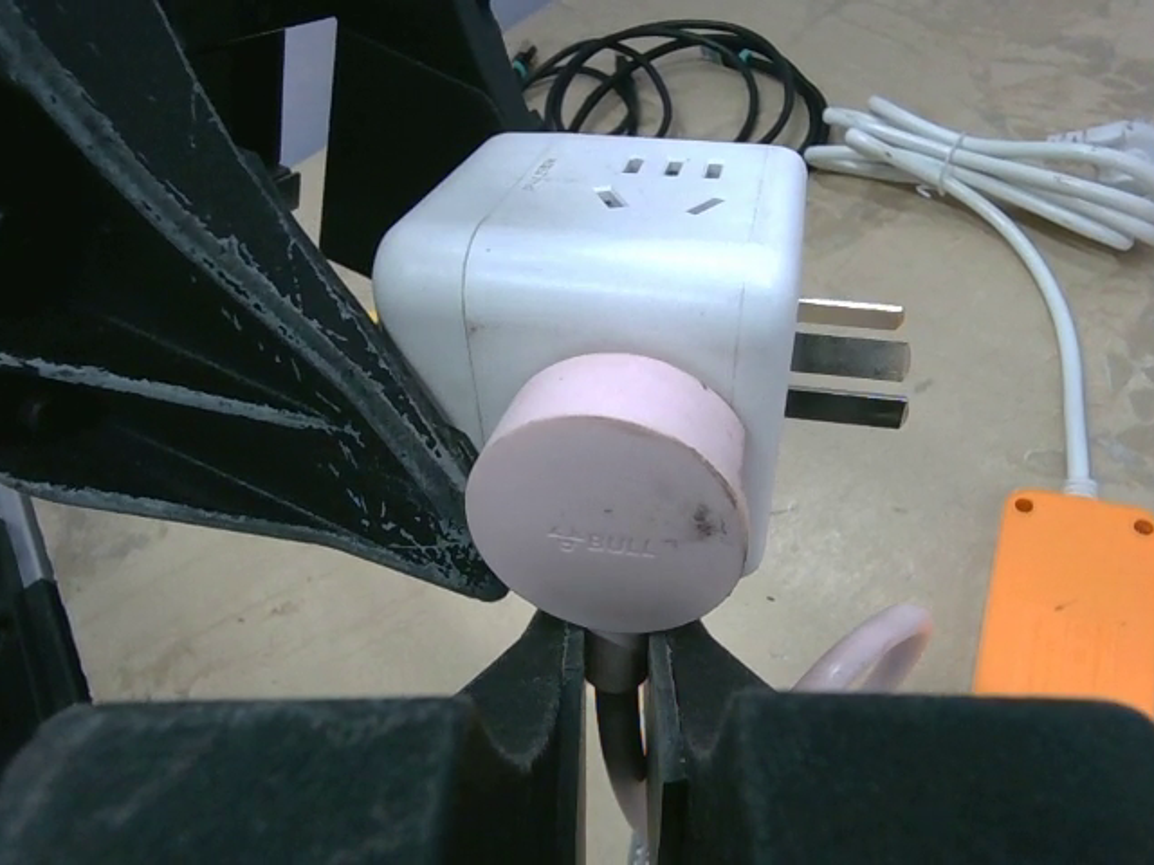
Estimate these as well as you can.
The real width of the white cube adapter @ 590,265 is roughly 2 inches.
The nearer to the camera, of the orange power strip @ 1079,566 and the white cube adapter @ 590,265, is the white cube adapter.
